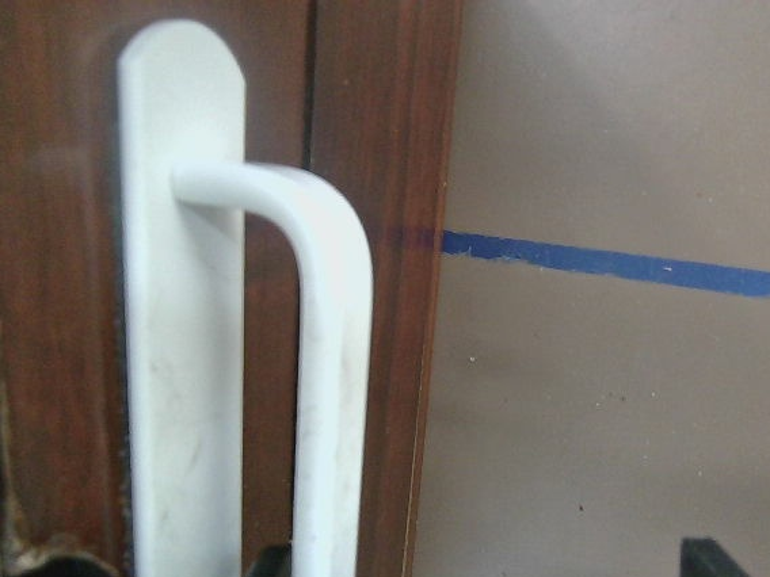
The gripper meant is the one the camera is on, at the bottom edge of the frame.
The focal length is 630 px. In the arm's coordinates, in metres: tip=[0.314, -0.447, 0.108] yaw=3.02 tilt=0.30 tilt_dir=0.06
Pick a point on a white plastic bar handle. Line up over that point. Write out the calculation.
White plastic bar handle: at (187, 182)
Spot straight below the gripper: (545, 423)
Gap right in the picture: about -0.033 m
Gap up in the picture: about 0.091 m
Picture right, in the arm's axes = (cos(yaw), sin(yaw)) = (cos(3.02), sin(3.02)) = (-0.993, 0.121)
Picture up, in the arm's axes = (-sin(yaw), cos(yaw)) = (-0.121, -0.993)
Move = gap right * picture right + gap up * picture up = -0.033 * (-0.993, 0.121) + 0.091 * (-0.121, -0.993) = (0.022, -0.094) m
New position = tip + move = (0.314, -0.447) + (0.022, -0.094) = (0.336, -0.541) m
Distance to move = sqrt(0.022^2 + (-0.094)^2) = 0.097 m
Already lined up (within 0.02 m)? 0.097 >= 0.02, so no
